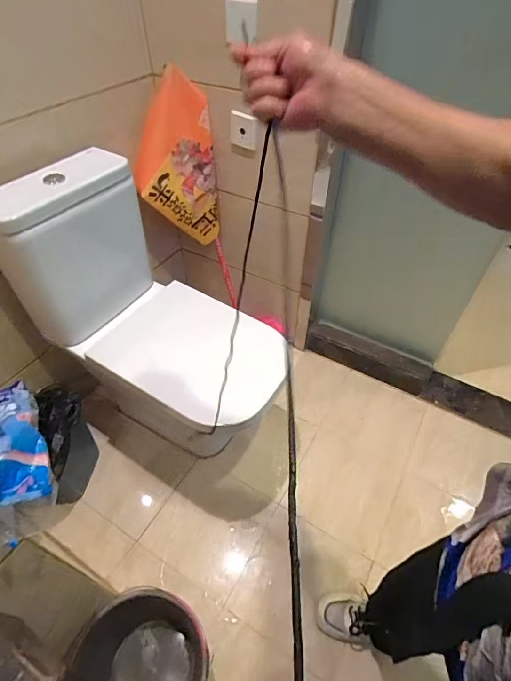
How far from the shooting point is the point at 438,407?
4.468ft

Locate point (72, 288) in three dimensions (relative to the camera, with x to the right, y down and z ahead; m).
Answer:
(-0.532, -0.152, 1.091)

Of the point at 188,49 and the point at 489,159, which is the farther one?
the point at 188,49

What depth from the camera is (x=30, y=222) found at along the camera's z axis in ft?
2.557

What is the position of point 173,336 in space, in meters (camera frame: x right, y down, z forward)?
(-0.226, -0.012, 1.035)

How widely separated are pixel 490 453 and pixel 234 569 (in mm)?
886

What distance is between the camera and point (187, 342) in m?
1.036

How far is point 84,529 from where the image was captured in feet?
3.550

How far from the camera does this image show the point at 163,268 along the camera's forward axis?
146.6cm

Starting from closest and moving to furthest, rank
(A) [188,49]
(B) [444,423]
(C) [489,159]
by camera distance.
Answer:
(C) [489,159], (A) [188,49], (B) [444,423]

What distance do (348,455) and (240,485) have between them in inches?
14.58

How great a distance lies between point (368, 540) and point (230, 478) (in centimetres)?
43.9

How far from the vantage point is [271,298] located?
1.487 metres

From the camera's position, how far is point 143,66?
1.316 metres

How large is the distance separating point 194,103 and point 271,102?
0.882 metres

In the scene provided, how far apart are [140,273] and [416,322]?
950 millimetres

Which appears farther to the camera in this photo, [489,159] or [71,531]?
[71,531]

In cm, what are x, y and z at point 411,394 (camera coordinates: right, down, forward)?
(58.3, 20.3, 140.4)

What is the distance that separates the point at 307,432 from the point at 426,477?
39.2 cm

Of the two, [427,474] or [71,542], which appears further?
[427,474]

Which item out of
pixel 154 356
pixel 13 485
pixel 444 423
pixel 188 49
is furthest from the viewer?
pixel 444 423

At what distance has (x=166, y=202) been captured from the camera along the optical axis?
113.9 centimetres

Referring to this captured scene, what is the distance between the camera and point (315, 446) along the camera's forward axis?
4.126 feet
